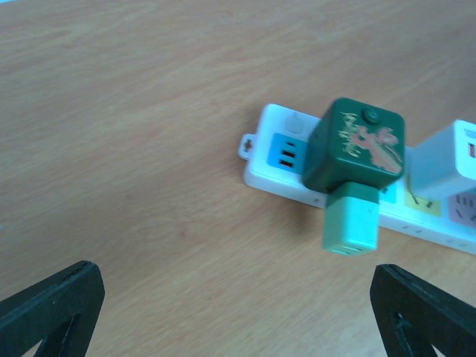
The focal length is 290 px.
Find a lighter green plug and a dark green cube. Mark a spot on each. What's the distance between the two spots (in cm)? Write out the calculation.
Lighter green plug: pixel (350, 215), depth ≈ 19.6 cm
Dark green cube: pixel (356, 146), depth ≈ 19.7 cm
Difference across the image ≈ 4.7 cm
Depth difference = 19.7 − 19.6 = 0.1 cm
Straight-line distance = √(difference across the image² + depth difference²) = √(4.7² + 0.1²) = 4.7 cm
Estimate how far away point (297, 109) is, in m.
0.315
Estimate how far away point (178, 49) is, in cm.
32.7
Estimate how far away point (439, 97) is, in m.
0.354
